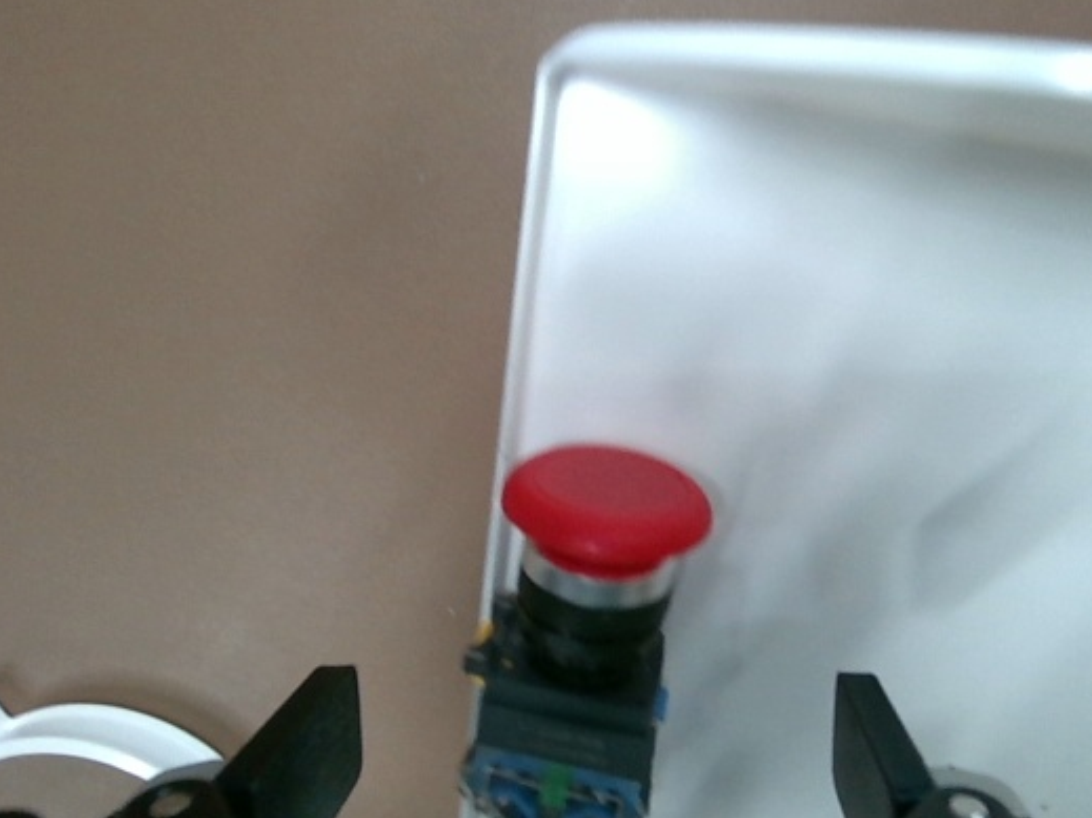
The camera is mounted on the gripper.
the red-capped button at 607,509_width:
2.1 inches
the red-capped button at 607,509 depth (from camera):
7.9 inches
